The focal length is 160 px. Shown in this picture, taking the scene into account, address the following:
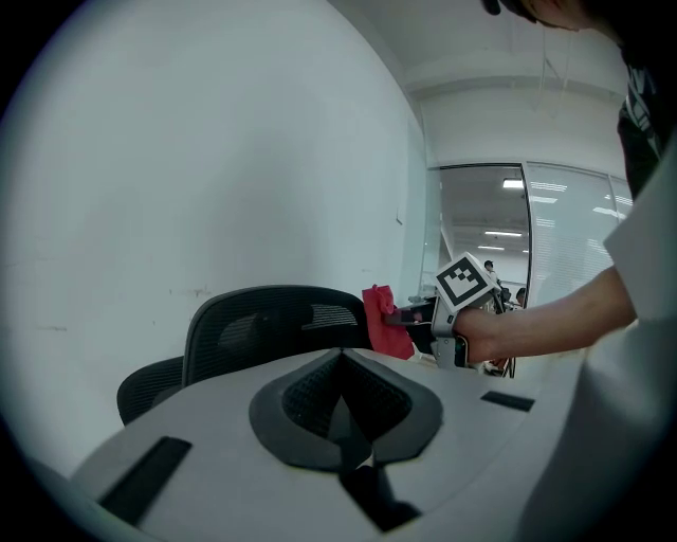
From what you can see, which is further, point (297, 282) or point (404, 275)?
point (404, 275)

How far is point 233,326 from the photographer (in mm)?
157

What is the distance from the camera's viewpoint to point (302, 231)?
0.364 metres

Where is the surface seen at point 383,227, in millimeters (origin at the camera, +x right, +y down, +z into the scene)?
(189, -187, 663)

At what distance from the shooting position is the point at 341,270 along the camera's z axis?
0.482 metres

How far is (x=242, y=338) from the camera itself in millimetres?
165

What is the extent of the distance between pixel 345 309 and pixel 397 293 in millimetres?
643

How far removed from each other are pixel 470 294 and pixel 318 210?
1.203 feet

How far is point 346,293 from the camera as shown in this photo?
1.031ft

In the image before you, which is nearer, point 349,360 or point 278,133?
point 349,360

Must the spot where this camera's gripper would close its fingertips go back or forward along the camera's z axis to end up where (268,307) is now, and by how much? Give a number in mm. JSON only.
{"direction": "forward", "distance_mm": 94}

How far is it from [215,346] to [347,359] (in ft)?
0.458

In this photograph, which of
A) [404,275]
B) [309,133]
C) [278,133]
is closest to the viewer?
[278,133]

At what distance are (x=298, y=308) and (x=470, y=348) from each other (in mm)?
260

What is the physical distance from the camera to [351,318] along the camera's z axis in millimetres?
303

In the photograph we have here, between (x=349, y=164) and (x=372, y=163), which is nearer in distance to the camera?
(x=349, y=164)

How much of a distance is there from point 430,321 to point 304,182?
389mm

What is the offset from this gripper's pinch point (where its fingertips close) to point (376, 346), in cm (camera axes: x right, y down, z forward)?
(6.2, 9.3, 17.4)

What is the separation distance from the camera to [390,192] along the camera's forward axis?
0.695m

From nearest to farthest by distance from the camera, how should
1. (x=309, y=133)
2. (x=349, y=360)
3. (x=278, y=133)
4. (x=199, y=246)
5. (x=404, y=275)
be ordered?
(x=349, y=360)
(x=199, y=246)
(x=278, y=133)
(x=309, y=133)
(x=404, y=275)

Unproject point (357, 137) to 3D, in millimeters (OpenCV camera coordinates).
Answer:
(63, -482, 476)

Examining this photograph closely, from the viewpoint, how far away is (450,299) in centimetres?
18.5

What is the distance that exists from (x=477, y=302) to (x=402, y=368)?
172 millimetres

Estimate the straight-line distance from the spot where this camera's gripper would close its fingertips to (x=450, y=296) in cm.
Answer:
15.9

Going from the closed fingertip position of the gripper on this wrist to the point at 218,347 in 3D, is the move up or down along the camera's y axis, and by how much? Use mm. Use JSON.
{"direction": "down", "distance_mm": 28}

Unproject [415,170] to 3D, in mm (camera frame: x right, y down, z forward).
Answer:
(531, -700, 955)

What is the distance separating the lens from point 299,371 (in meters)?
0.076
